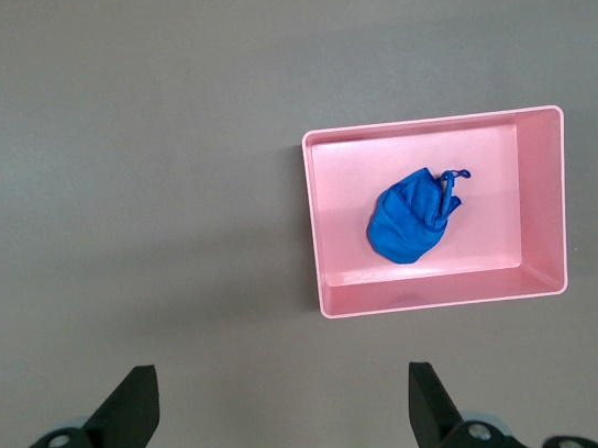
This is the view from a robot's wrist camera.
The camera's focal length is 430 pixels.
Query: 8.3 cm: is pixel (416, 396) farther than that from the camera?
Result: yep
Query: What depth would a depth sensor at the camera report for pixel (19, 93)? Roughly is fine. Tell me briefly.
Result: About 62 cm from the camera.
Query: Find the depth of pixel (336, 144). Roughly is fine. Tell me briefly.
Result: Roughly 62 cm from the viewpoint.
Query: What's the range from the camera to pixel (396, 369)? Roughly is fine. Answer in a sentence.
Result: The camera is 67 cm from pixel (396, 369).
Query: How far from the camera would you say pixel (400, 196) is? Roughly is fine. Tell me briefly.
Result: Around 61 cm.
